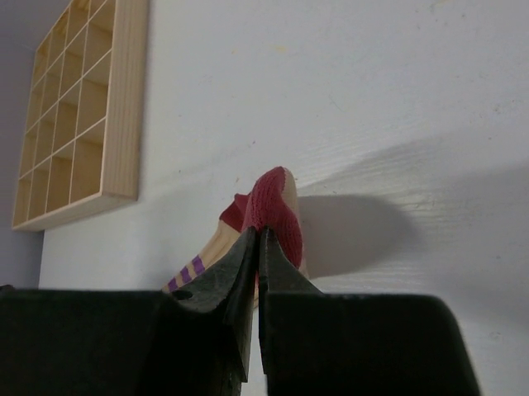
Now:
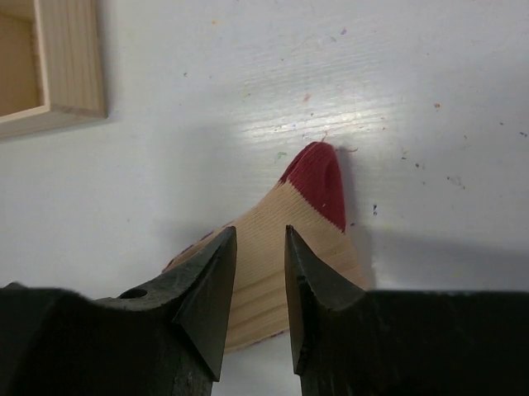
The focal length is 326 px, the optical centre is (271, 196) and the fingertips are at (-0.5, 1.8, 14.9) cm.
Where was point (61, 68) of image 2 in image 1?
[112, 170]
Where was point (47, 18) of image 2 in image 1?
[109, 140]
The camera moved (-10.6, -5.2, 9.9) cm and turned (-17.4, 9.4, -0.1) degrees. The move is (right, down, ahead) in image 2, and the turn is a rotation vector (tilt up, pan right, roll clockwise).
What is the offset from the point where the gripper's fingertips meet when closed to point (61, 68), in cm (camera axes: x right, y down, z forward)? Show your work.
Match in image 1: (112, 170)
Lens distortion: small
Without the rotation = (112, 170) rotated by (17.4, -9.4, 0.1) degrees = (22, 55)
Parallax in x = 22 - 61 = -39 px
Pixels from centre = 22 - 271 = -249 px
Depth = (focal length × move right - pixels from centre × move ahead) / parallax = (326 × (-10.6) - (-249) × 9.9) / (-39) = (-3455.6 - (-2465.1)) / (-39) = -990.5 / (-39) = 25.4 cm
Right of the camera ≈ -16.6 cm
Down from the camera ≈ -10.1 cm
Offset = (right, down, depth) - fingertips = (-16.6, -10.1, 25.4) - (-0.5, 1.8, 14.9) = (-16.1, -11.9, 10.5) cm
Between the fingers? no
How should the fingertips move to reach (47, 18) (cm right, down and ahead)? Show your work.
Match in image 1: (109, 140)
Lens distortion: small
Without the rotation = (109, 140) rotated by (17.4, -9.4, 0.1) degrees = (11, 15)
Parallax in x = 11 - 47 = -36 px
Pixels from centre = 11 - 271 = -260 px
Depth = (focal length × move right - pixels from centre × move ahead) / parallax = (326 × (-10.6) - (-260) × 9.9) / (-36) = (-3455.6 - (-2574)) / (-36) = -881.6 / (-36) = 24.5 cm
Right of the camera ≈ -17.1 cm
Down from the camera ≈ -13.6 cm
Offset = (right, down, depth) - fingertips = (-17.1, -13.6, 24.5) - (-0.5, 1.8, 14.9) = (-16.6, -15.4, 9.6) cm
Between the fingers? no
